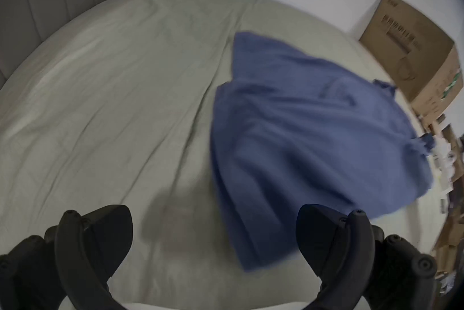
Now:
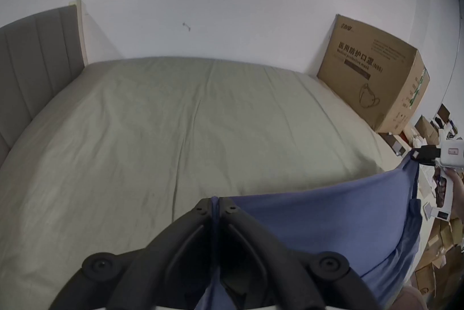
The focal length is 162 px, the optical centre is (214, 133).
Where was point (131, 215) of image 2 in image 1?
[175, 54]
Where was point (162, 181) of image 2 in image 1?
[215, 39]
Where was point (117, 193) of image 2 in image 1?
[161, 41]
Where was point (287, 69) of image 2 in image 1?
[331, 24]
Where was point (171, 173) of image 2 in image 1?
[225, 36]
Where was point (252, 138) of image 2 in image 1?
[303, 42]
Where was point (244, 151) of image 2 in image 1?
[297, 45]
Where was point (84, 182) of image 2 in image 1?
[123, 36]
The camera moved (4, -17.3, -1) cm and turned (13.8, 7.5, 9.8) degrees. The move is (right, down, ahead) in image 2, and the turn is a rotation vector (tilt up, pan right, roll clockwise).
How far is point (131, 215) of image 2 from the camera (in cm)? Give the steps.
Match in image 1: (175, 54)
Lens distortion: too large to triangulate
Depth ≈ 21.6 cm
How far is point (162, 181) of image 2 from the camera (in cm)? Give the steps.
Match in image 1: (215, 39)
Lens distortion: too large to triangulate
Depth ≈ 27.0 cm
